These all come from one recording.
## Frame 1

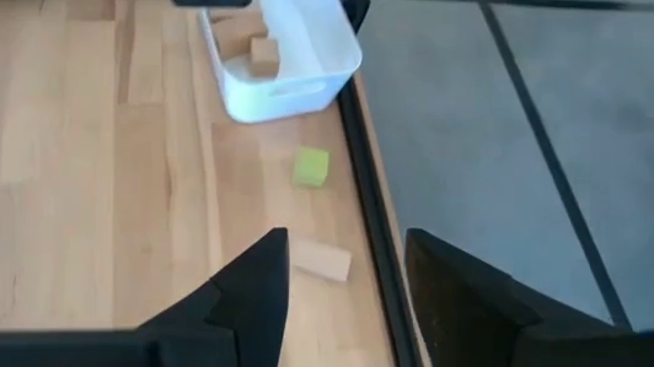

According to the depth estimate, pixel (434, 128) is 1504 mm from the camera.
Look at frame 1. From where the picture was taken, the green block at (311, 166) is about 402 mm away.
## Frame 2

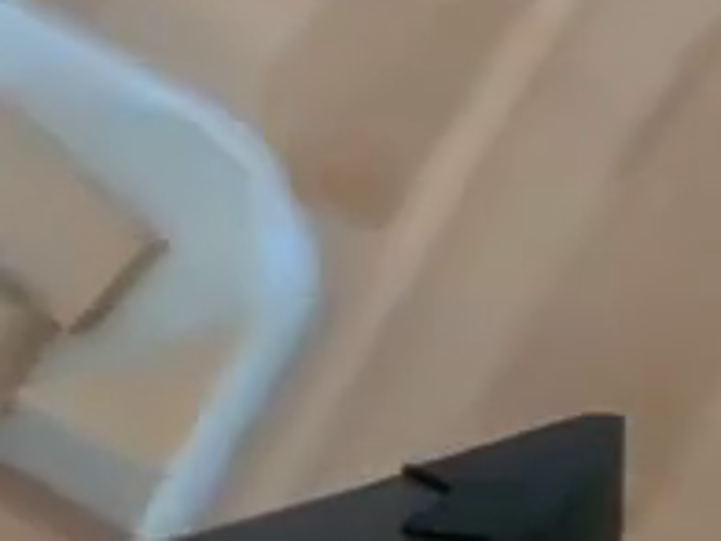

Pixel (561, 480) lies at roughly 82 mm from the camera.
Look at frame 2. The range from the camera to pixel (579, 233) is 299 mm.
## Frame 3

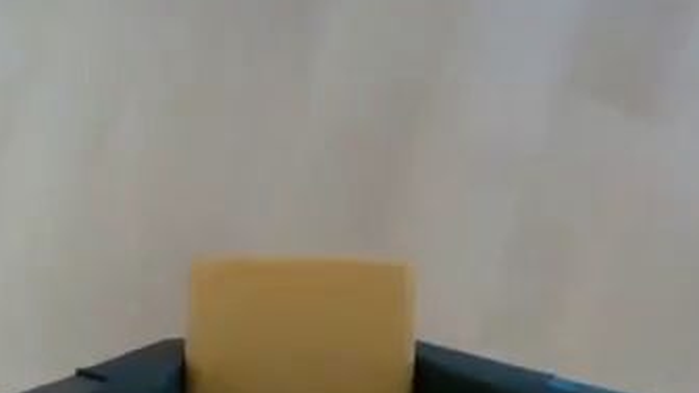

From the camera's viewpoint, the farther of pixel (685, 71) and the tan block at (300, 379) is pixel (685, 71).
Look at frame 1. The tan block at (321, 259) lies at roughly 387 mm from the camera.
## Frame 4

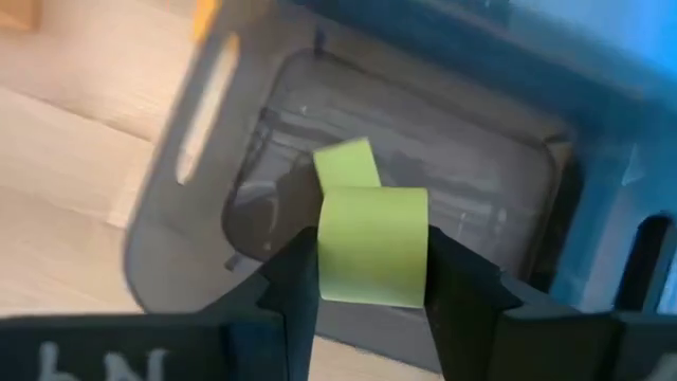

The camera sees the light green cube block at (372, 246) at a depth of 96 mm.
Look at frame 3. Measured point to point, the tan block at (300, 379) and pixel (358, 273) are 16 mm apart.
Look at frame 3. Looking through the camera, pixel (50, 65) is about 227 mm away.
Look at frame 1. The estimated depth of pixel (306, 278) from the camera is 386 mm.
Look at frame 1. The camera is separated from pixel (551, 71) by 1794 mm.
